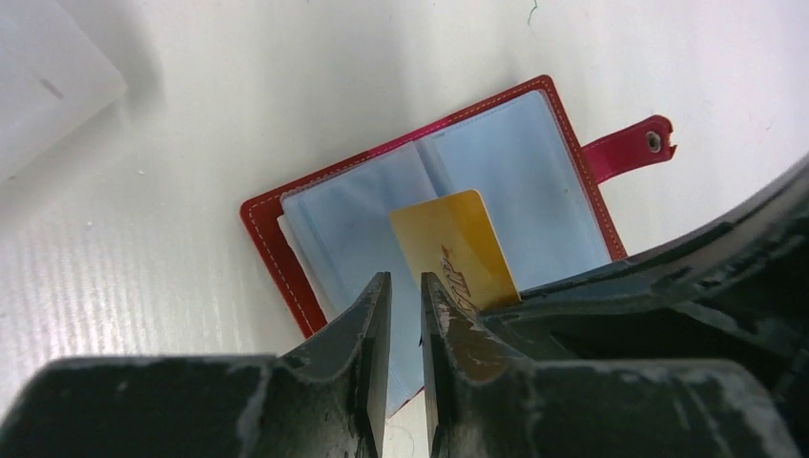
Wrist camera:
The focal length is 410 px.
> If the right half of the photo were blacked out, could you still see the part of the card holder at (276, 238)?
Yes
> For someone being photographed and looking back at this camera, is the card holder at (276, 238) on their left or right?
Right
